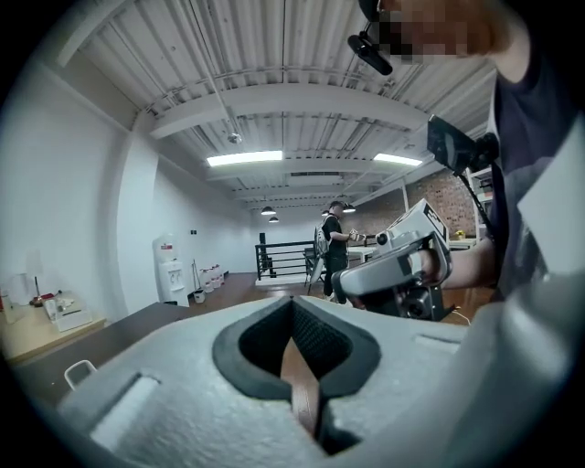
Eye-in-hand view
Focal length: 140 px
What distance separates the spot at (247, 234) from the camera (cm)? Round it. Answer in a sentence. From the lens, the spot at (247, 234) is about 469 cm away.
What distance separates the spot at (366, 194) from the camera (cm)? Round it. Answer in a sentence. From the lens, the spot at (366, 194) is about 471 cm away.
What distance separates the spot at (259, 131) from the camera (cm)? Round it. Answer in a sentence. From the lens, the spot at (259, 131) is about 213 cm away.
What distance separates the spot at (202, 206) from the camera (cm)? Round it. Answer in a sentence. From the lens, the spot at (202, 206) is about 308 cm away.
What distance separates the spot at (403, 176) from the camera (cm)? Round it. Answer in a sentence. From the lens, the spot at (403, 176) is about 336 cm away.
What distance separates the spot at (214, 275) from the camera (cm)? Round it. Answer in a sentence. From the lens, the spot at (214, 275) is about 299 cm away.
